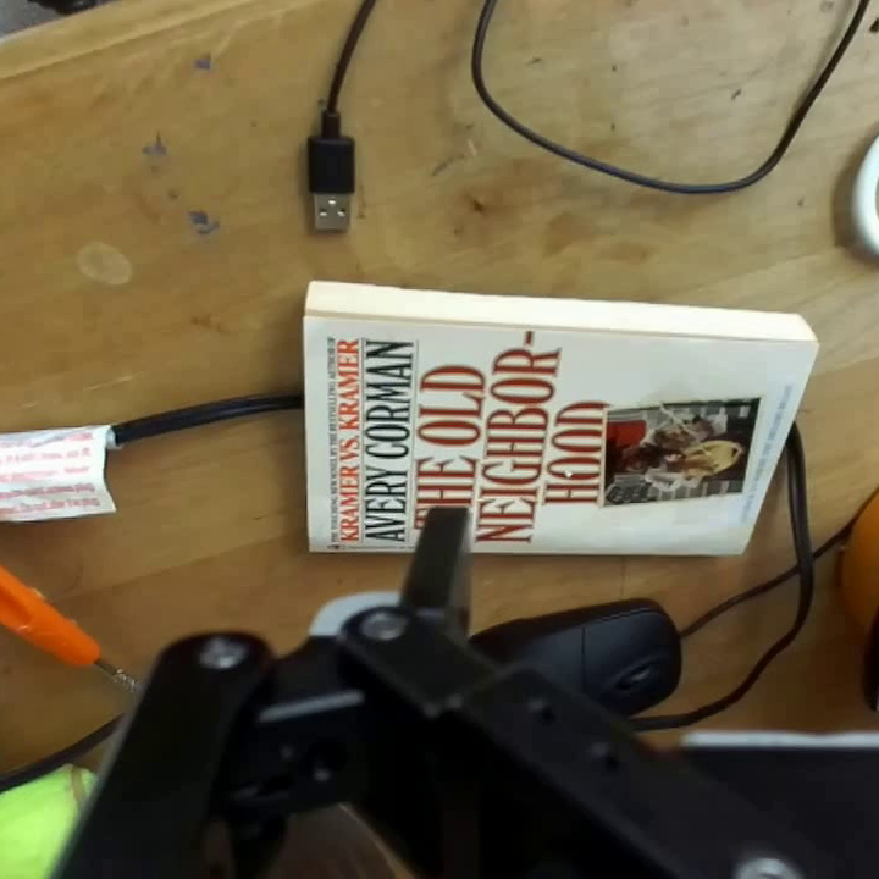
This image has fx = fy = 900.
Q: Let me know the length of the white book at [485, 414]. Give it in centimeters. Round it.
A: roughly 18 centimetres
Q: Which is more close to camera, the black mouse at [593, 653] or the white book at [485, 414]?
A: the white book
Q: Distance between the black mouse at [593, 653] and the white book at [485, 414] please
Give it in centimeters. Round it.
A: roughly 13 centimetres
